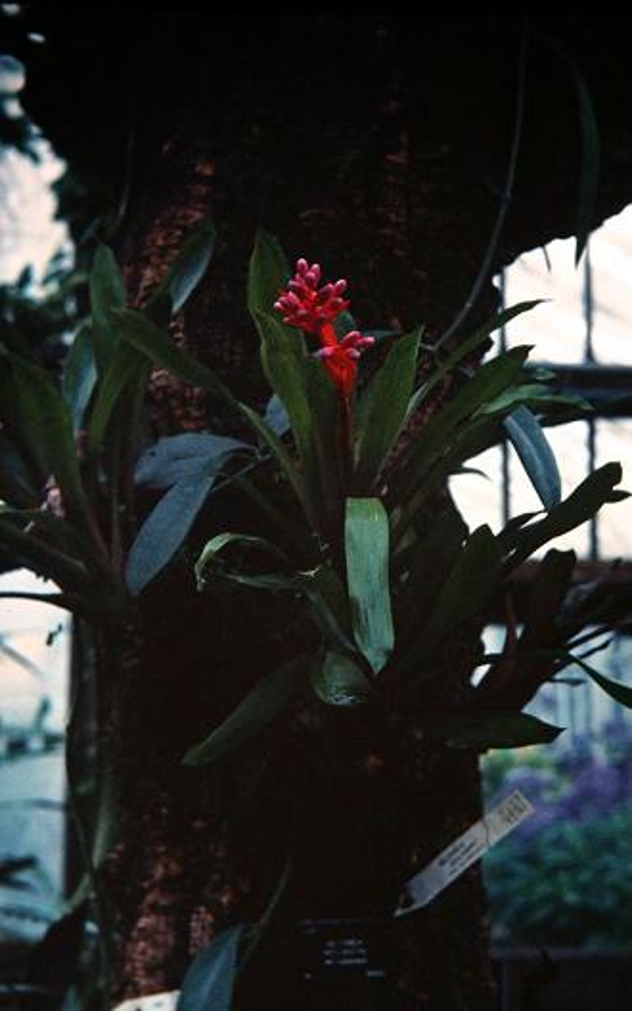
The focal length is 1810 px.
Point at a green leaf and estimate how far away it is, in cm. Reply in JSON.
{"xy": [209, 383], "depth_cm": 142.9}
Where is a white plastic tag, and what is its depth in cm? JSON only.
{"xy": [464, 853], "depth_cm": 147.8}
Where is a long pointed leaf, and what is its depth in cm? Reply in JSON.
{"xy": [368, 579], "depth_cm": 124.1}
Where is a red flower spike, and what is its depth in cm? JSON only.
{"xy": [320, 324], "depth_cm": 129.5}
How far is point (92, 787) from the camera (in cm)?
155.4
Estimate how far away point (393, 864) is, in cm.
149.4
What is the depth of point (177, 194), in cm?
167.5
